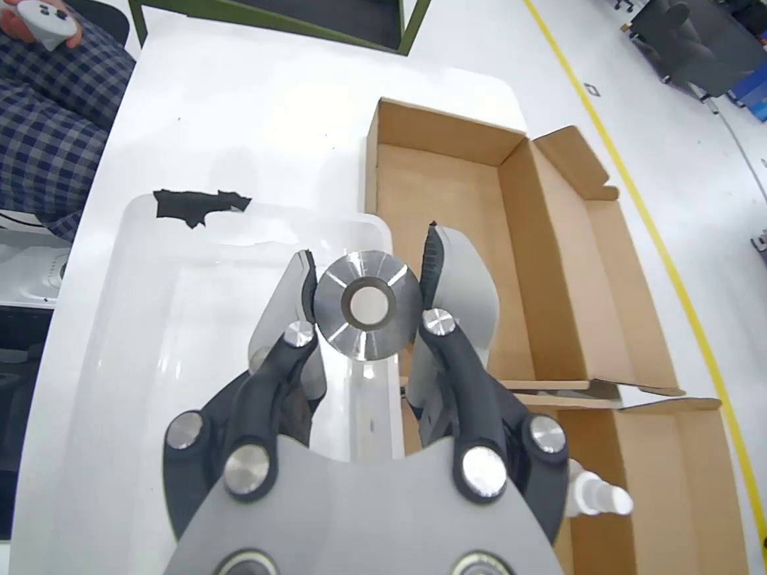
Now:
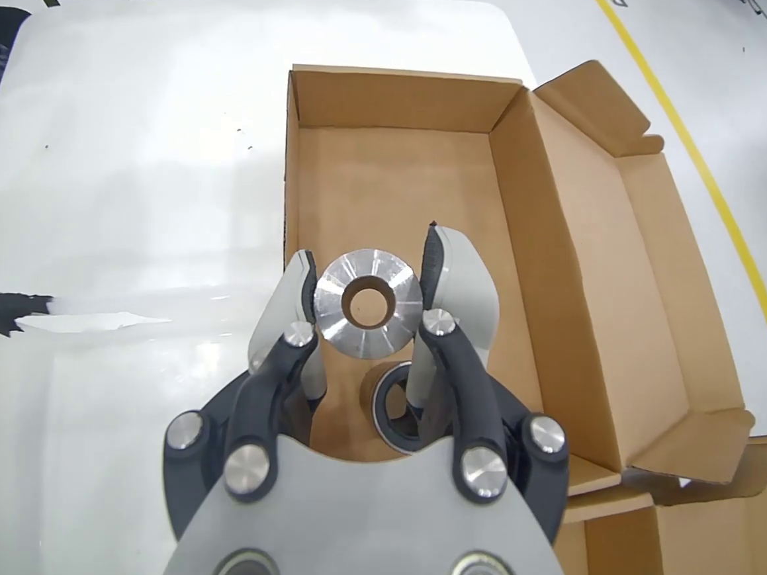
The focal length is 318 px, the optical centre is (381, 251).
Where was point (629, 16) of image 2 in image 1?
[600, 105]
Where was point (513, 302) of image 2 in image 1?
[511, 282]
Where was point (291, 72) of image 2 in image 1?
[379, 101]
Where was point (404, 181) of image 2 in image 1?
[439, 190]
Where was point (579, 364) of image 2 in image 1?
[558, 318]
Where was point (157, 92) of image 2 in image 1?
[265, 99]
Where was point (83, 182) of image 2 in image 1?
[207, 150]
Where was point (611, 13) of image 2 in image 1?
[586, 101]
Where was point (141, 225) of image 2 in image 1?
[252, 188]
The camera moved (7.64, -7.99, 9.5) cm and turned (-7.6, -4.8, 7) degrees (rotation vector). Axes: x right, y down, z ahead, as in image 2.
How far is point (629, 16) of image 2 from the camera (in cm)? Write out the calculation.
Match in image 1: (600, 105)
Lens distortion: too large to triangulate
Estimated depth ≈ 159.8 cm
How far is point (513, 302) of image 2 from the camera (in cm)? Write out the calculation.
Match in image 1: (511, 282)
Lens distortion: small
Without the rotation = (511, 282) rotated by (7.6, 4.8, -7) degrees = (543, 222)
Disparity in y = 222 − 302 = -80 px
Pixels from centre = 222 − 251 = -29 px
Depth = (focal length × move down − pixels from centre × move ahead) ÷ disparity = (318 × (-7.99) − (-29) × 9.5) ÷ (-80) = (-2540.82 − (-275.5)) ÷ (-80) = -2265.32 ÷ (-80) = 28.3 cm
